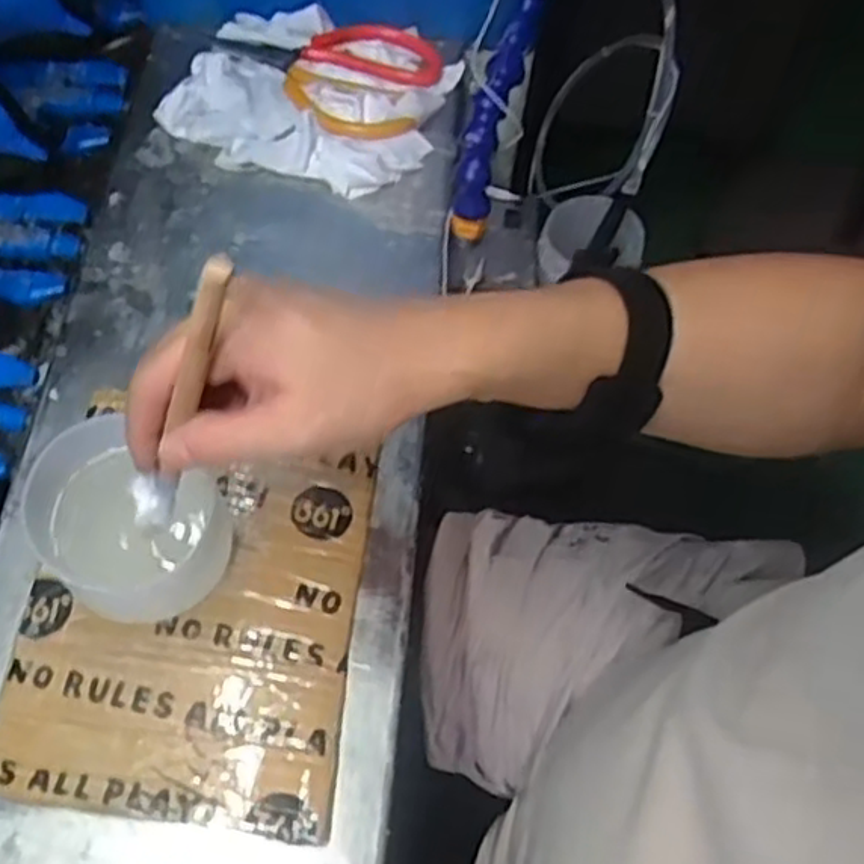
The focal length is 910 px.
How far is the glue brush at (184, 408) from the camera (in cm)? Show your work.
Opposite edges: (216, 255), (145, 527)
Physical size across the line of sight ≈ 11.5 cm
Size in the image = √((216 − 145)² + (527 − 255)²) = 281 px
Distance from the camera = focal length × physical size / size in the image = 910 × 11.5 / 281 = 37.2 cm
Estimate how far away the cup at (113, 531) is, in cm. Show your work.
Opposite edges: (25, 518), (233, 519)
Physical size across the line of sight ≈ 10.9 cm
Size in the image = √((233 − 25)² + (519 − 518)²) = 208 px
Distance from the camera = focal length × physical size / size in the image = 910 × 10.9 / 208 = 47.7 cm
